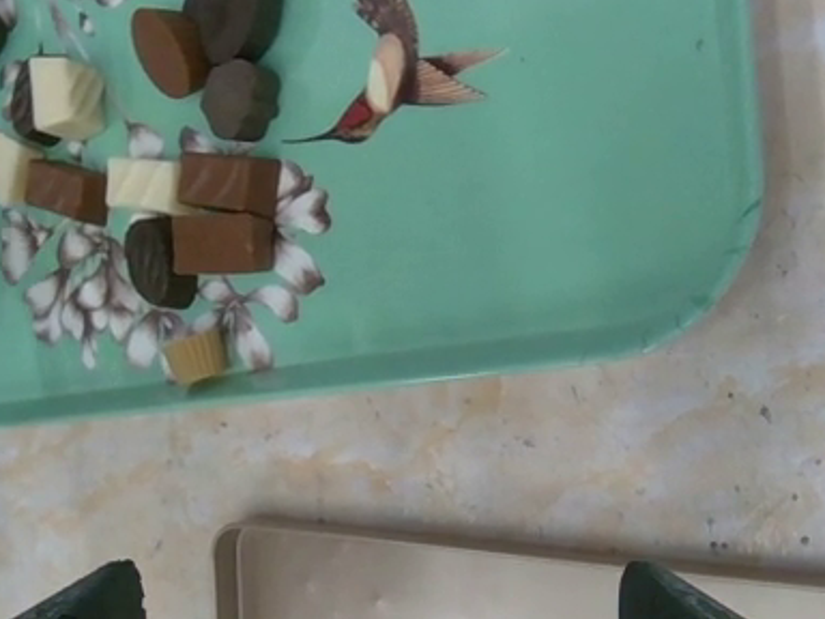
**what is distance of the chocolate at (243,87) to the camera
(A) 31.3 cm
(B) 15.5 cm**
(A) 31.3 cm

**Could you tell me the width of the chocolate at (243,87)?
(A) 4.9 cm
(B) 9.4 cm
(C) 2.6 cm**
(C) 2.6 cm

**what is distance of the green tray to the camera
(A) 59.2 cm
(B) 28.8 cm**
(B) 28.8 cm

